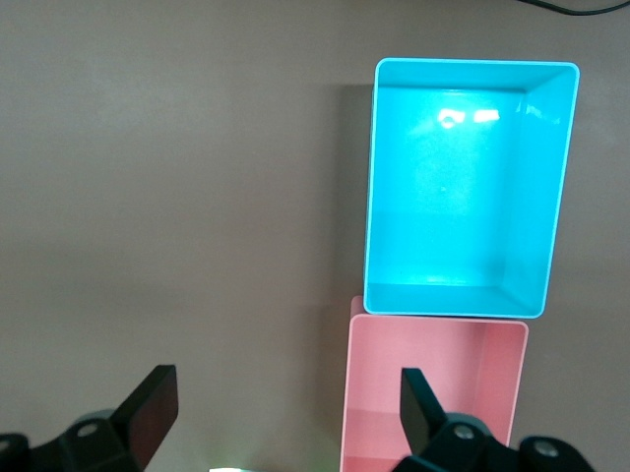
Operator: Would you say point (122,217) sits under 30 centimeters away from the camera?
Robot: no
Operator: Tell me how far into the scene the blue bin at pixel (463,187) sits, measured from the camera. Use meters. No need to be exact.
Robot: 0.57 meters
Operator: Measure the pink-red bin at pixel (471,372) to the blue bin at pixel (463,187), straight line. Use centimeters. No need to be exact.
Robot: 30 centimeters
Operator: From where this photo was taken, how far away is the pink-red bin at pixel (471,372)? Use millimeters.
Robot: 624 millimeters
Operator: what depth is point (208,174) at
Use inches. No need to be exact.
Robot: 22 inches
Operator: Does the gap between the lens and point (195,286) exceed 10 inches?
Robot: yes
